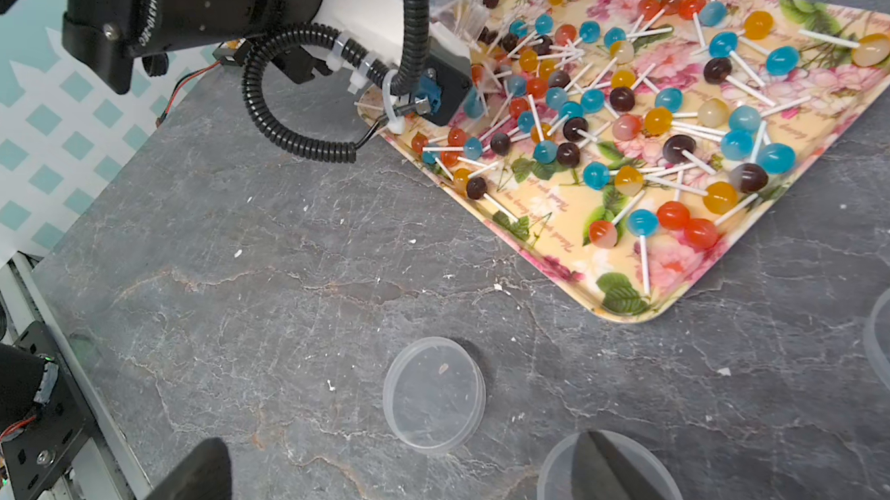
Input: If the candies near x=621, y=125 slid sideways at a constant speed, which way, right or left, would get it out of the photo later?
Output: Left
Input: Is it true that the candies near x=621, y=125 is anywhere but the right half of the image?
Output: No
Input: If pixels are streamed from the bottom row upward, does the loose lid near x=434, y=395 arrive before the candies near x=621, y=125?
Output: Yes
Input: If the robot shifts sideways to the camera's right, does it go toward or away from the tray near x=615, y=297?
Output: Toward
